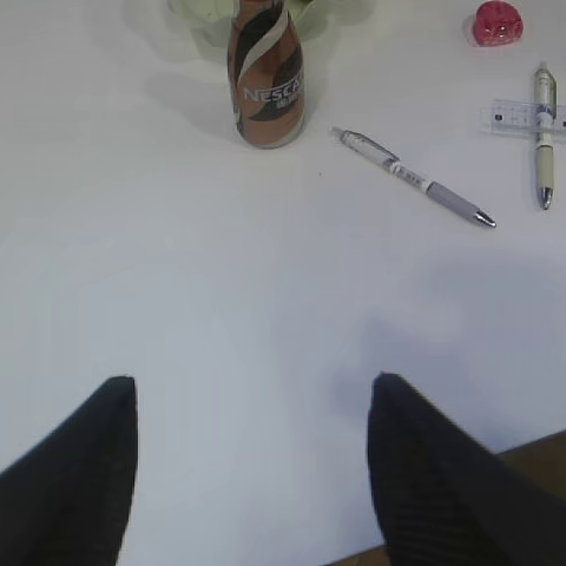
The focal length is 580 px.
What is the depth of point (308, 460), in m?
0.361
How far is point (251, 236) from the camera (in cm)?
44.4
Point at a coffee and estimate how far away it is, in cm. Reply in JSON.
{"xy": [265, 72], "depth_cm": 41.3}
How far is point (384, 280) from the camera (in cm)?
41.4
